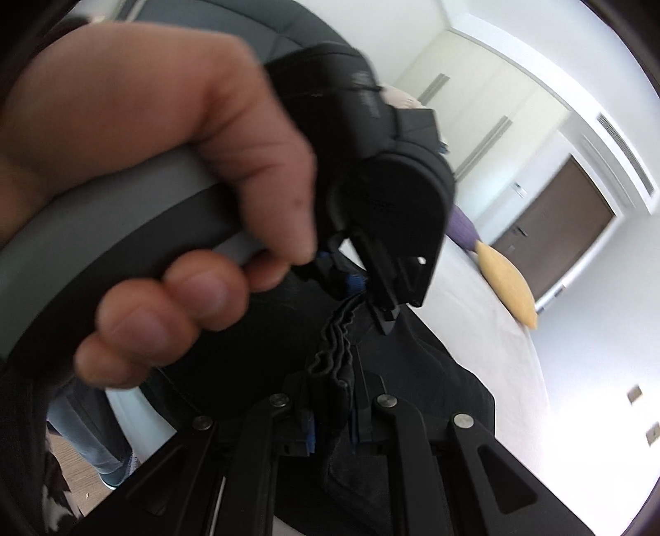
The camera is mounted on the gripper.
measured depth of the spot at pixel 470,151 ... 2.50 m
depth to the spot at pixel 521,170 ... 2.23 m
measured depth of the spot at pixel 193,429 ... 0.06 m
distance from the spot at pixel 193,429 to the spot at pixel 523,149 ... 3.60 m
